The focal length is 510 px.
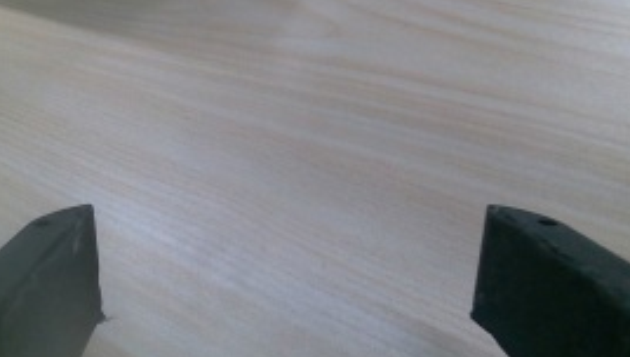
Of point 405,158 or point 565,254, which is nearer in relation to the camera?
point 565,254

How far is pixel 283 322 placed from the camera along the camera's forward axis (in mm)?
132

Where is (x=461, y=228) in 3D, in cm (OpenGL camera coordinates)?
(3.9, -1.4, -14.5)

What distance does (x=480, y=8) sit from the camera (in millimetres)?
194

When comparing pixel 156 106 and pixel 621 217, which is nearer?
pixel 621 217

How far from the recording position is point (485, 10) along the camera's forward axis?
0.193 metres

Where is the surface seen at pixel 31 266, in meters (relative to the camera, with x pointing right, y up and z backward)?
(-0.041, -0.013, -0.069)

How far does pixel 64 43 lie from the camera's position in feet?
0.659

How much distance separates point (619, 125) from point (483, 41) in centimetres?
5.0

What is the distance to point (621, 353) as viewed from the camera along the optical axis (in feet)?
0.228

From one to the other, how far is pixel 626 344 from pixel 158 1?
201mm

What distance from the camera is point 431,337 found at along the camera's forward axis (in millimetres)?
129

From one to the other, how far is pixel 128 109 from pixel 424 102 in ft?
0.334

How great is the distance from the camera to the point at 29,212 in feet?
0.509

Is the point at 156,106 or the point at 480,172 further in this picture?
the point at 156,106

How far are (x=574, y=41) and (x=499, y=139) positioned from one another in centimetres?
4.9

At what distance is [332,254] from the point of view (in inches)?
5.60

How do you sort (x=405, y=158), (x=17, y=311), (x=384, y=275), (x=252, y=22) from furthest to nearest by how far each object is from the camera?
1. (x=252, y=22)
2. (x=405, y=158)
3. (x=384, y=275)
4. (x=17, y=311)

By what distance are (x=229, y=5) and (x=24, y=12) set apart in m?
0.094

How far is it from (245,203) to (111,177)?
0.047 meters

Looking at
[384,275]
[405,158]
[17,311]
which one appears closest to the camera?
[17,311]

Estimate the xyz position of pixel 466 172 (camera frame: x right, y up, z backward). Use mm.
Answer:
(43, 1, -155)

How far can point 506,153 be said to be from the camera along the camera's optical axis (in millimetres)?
158
